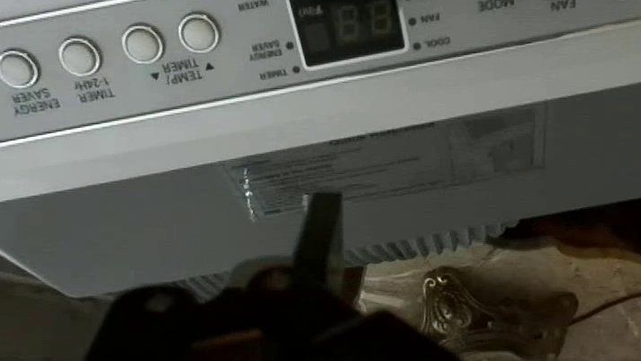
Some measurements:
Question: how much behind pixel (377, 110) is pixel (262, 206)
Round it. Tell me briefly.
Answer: Looks like 3 inches.

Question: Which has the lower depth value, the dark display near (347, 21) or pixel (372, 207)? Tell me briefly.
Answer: It's the dark display near (347, 21).

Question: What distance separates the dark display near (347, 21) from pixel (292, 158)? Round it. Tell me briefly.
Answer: They're about 3 inches apart.

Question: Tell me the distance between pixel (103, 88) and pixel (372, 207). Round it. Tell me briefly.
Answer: Just about 6 inches.

